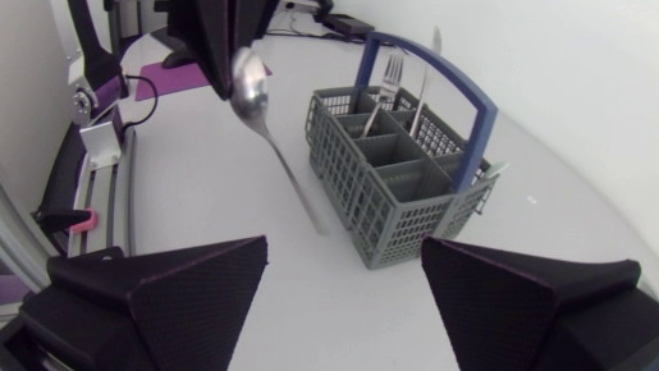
farther from camera: the point at <338, 18> or the fork at <392, 78>?
the point at <338, 18>
how far past the point at <572, 110> is the point at <388, 19>, depth-wise
491 mm
does the point at <209, 111> sit closer to the lens than the point at <285, 175> does
no
Measure the straight-line distance from the point at <285, 175> to the fork at <392, 78>.
203 mm
